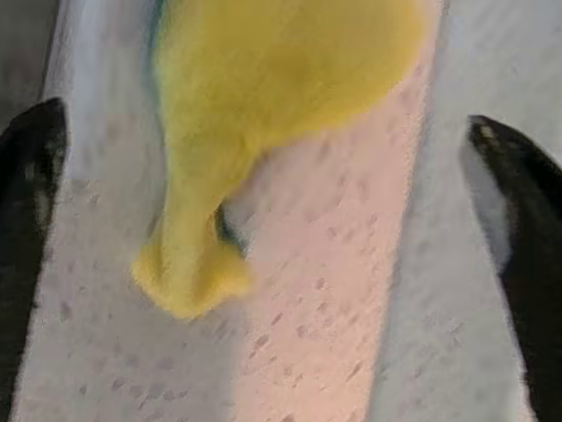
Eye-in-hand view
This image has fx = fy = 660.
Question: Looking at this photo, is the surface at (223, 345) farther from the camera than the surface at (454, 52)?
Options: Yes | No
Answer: No

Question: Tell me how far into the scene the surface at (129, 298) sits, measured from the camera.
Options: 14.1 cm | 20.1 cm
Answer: 14.1 cm

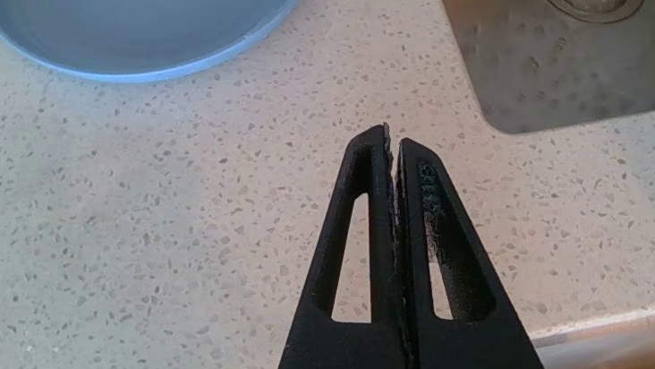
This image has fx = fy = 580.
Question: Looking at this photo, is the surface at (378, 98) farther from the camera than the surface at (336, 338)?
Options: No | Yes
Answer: Yes

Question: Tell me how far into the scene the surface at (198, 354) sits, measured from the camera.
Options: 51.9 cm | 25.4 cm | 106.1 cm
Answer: 25.4 cm

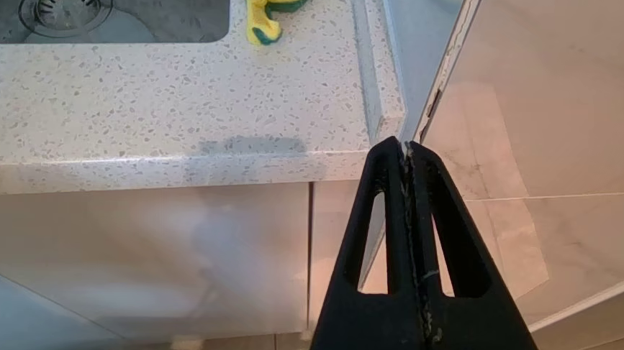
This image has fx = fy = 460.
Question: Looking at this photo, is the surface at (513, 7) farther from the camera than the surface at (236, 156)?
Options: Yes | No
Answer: No

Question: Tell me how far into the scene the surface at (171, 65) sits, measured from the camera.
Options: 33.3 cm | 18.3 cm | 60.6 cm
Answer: 33.3 cm

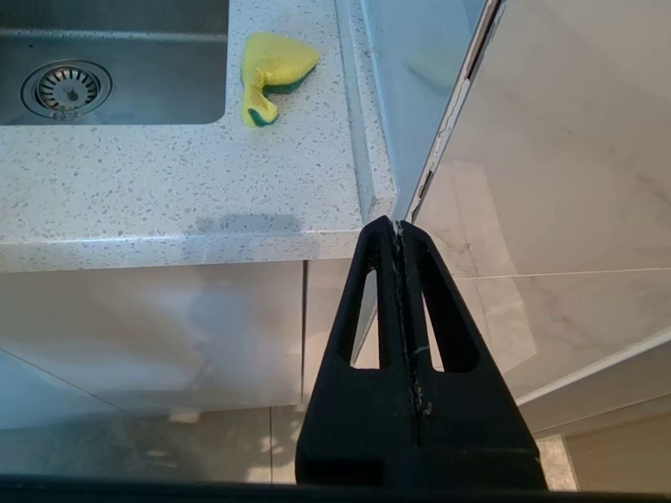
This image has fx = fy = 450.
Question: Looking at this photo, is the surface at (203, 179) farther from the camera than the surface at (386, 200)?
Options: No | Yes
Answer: Yes

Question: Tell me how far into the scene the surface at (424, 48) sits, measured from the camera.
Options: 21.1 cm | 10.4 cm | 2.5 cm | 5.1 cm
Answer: 21.1 cm

